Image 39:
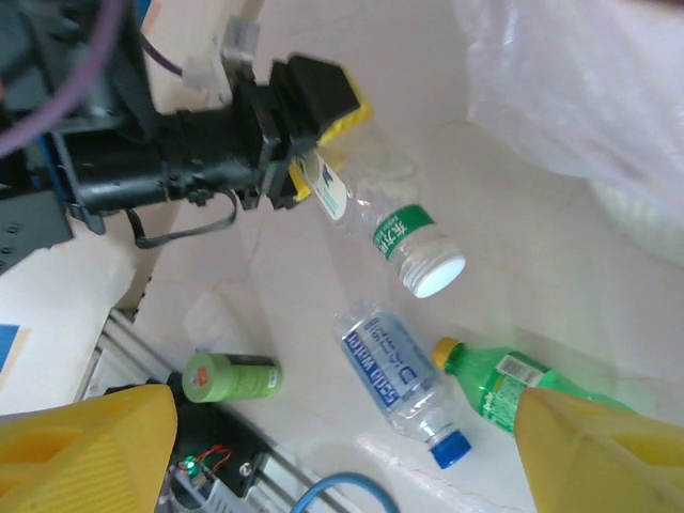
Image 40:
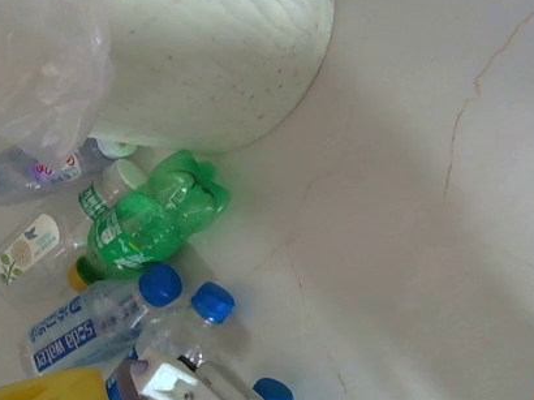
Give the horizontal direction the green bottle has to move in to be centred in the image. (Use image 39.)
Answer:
Left.
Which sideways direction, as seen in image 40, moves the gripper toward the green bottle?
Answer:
Left.
